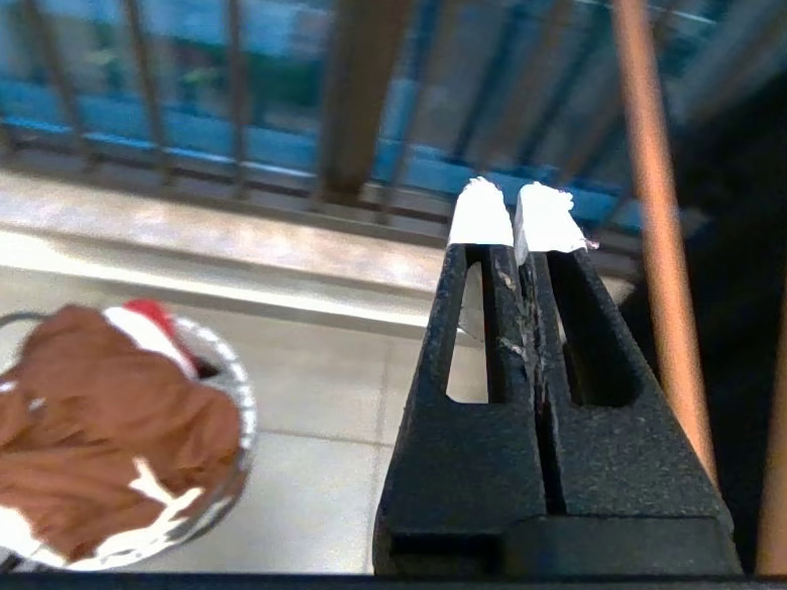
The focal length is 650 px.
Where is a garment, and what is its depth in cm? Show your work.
Position in the image: (95, 440)
Edge pixels: (19, 359), (149, 541)
Span in the image = sqrt((149 - 19)^2 + (541 - 359)^2) = 224 px
True span: about 29.8 cm
Depth = focal length * true span / span in the image = 650 * 29.8 / 224 = 86.5 cm
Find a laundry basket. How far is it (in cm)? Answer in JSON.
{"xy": [225, 376], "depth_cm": 102.0}
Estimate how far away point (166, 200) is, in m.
1.177
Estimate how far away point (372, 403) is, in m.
1.350
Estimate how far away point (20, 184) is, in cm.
113.6
